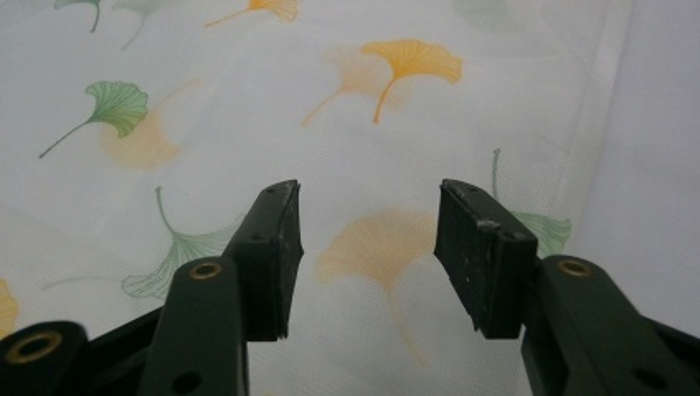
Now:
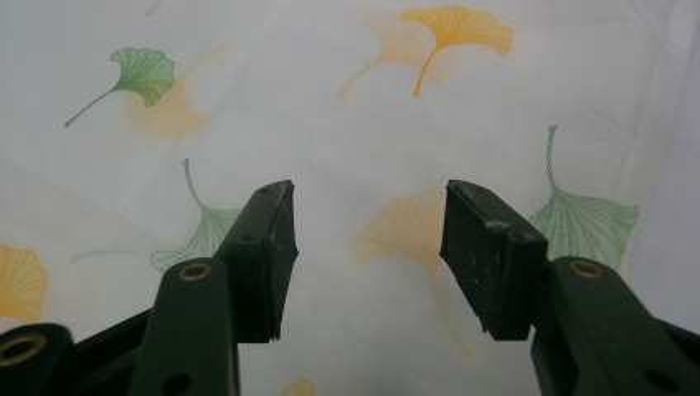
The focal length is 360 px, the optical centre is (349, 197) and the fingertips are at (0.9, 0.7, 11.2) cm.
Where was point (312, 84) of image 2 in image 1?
[279, 114]
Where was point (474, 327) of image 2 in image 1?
[428, 339]
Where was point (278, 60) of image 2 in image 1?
[247, 91]
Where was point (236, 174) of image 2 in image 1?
[207, 200]
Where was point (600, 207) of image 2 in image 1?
[536, 222]
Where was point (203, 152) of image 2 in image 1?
[175, 180]
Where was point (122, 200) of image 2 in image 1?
[95, 228]
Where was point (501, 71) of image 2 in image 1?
[451, 99]
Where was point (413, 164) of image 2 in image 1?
[372, 186]
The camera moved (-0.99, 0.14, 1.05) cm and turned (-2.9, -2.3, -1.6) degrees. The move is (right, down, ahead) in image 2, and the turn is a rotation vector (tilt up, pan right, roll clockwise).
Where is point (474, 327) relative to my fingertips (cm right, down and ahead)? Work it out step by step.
Match in image 1: (428, 339)
Lens distortion: small
Corrected for the turn = (428, 339) rotated by (2.9, 2.3, 1.6) degrees = (438, 322)
Disparity in x = 438 − 474 = -36 px
Pixels from centre = 438 − 349 = 89 px
Depth = (focal length × move right − pixels from centre × move ahead) / disparity = (360 × (-0.99) − 89 × 1.05) / (-36) = (-356.4 − 93.45) / (-36) = -449.85 / (-36) = 12.5 cm
Right of the camera = (x − centre x) × depth / focal length = (474 − 349) × 12.5 / 360 = 4.3 cm
Down from the camera = (y − centre y) × depth / focal length = (327 − 197) × 12.5 / 360 = 4.5 cm
Offset = (right, down, depth) − fingertips = (4.3, 4.5, 12.5) − (0.9, 0.7, 11.2) = (3.4, 3.8, 1.3) cm
Between the fingers? no
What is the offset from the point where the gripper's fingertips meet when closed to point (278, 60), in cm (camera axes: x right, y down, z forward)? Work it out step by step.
Match in image 1: (247, 91)
Lens distortion: small
Corrected for the turn = (247, 91) rotated by (2.9, 2.3, 1.6) degrees = (264, 69)
Disparity in x = 264 − 278 = -14 px
Pixels from centre = 264 − 349 = -85 px
Depth = (focal length × move right − pixels from centre × move ahead) / disparity = (360 × (-0.99) − (-85) × 1.05) / (-14) = (-356.4 − (-89.25)) / (-14) = -267.15 / (-14) = 19.1 cm
Right of the camera = (x − centre x) × depth / focal length = (278 − 349) × 19.1 / 360 = -3.8 cm
Down from the camera = (y − centre y) × depth / focal length = (60 − 197) × 19.1 / 360 = -7.3 cm
Offset = (right, down, depth) − fingertips = (-3.8, -7.3, 19.1) − (0.9, 0.7, 11.2) = (-4.7, -8.0, 7.9) cm
Between the fingers? no
